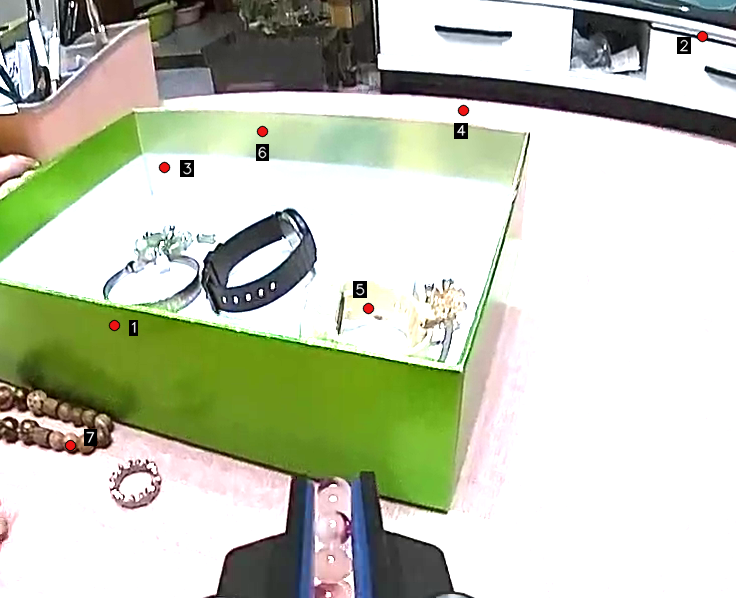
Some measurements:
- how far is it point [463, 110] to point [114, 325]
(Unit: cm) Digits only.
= 44.9
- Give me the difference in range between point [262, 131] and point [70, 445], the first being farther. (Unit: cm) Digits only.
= 13.8
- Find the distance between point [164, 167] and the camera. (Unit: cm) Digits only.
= 42.6
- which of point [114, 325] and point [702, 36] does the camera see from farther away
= point [702, 36]
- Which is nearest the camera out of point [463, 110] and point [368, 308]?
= point [368, 308]
